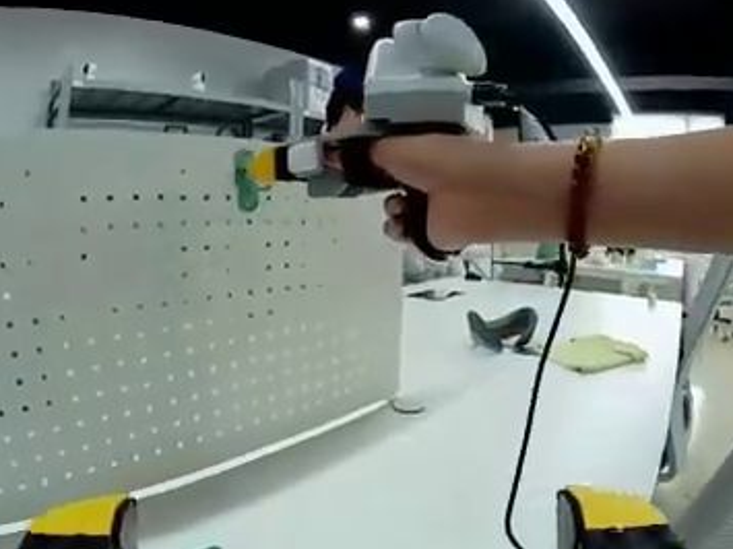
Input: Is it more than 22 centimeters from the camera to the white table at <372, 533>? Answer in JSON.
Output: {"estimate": true}
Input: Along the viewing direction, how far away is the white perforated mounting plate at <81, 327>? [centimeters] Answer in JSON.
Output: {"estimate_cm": 33}
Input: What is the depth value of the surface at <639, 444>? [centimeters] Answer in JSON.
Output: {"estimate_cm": 48}
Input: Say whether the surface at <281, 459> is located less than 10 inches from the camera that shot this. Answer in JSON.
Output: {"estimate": false}
